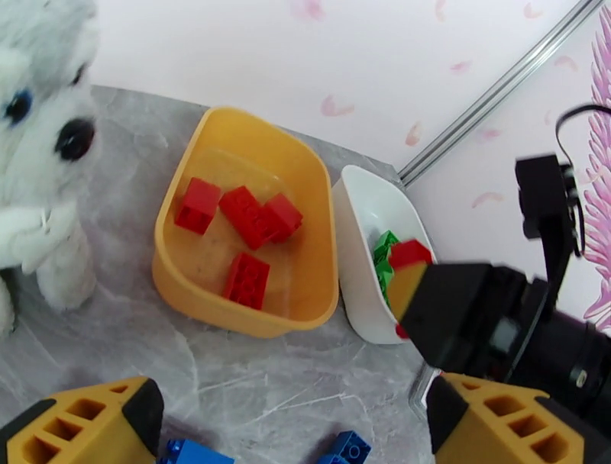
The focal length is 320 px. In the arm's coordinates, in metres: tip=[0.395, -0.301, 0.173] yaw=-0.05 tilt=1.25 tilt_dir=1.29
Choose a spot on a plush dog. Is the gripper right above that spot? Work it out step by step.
Plush dog: at (50, 140)
Spot straight below the gripper: (172, 423)
Gap right in the picture ~ -0.108 m
Gap up in the picture ~ 0.061 m
Picture right, in the arm's axes = (cos(yaw), sin(yaw)) = (cos(-0.05), sin(-0.05)) = (0.999, -0.050)
Picture up, in the arm's axes = (-sin(yaw), cos(yaw)) = (0.050, 0.999)
Move = gap right * picture right + gap up * picture up = -0.108 * (0.999, -0.050) + 0.061 * (0.050, 0.999) = (-0.105, 0.066) m
Target = tip + move = (0.395, -0.301) + (-0.105, 0.066) = (0.290, -0.235) m
Length of the move = sqrt((-0.105)**2 + 0.066**2) = 0.124 m
Lined up (within 0.02 m)? 0.124 >= 0.02, so no
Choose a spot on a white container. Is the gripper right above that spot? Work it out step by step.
White container: at (370, 207)
Spot straight below the gripper: (172, 423)
Gap right in the picture ~ 0.237 m
Gap up in the picture ~ 0.341 m
Picture right, in the arm's axes = (cos(yaw), sin(yaw)) = (cos(-0.05), sin(-0.05)) = (0.999, -0.050)
Picture up, in the arm's axes = (-sin(yaw), cos(yaw)) = (0.050, 0.999)
Move = gap right * picture right + gap up * picture up = 0.237 * (0.999, -0.050) + 0.341 * (0.050, 0.999) = (0.254, 0.329) m
Target = tip + move = (0.395, -0.301) + (0.254, 0.329) = (0.649, 0.028) m
Length of the move = sqrt(0.254**2 + 0.329**2) = 0.416 m
Lined up (within 0.02 m)? 0.416 >= 0.02, so no
